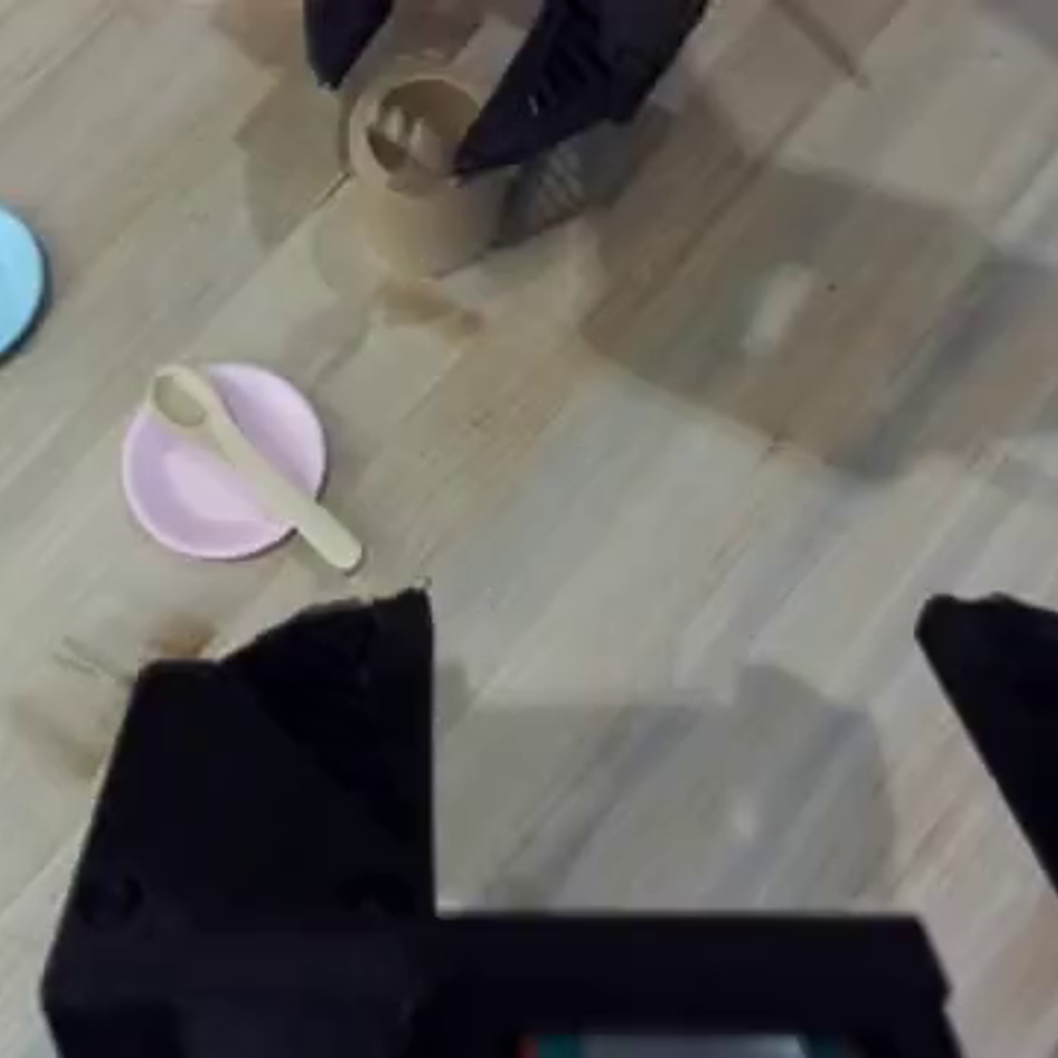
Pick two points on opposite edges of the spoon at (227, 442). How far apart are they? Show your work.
Real size ~ 11.2 cm
Edge pixels: (158, 373), (354, 568)
Apparent size = sqrt((354 - 158)**2 + (568 - 373)**2) = 276 px
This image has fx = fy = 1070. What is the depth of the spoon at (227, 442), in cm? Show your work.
Depth = focal length * real size / apparent size = 1070 * 11.2 / 276 = 43.4 cm
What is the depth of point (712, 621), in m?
0.406
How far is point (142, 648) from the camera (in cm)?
41.1
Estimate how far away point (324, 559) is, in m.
0.414
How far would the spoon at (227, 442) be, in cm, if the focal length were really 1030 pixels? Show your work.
Depth = focal length * real size / apparent size = 1030 * 11.2 / 276 = 41.8 cm
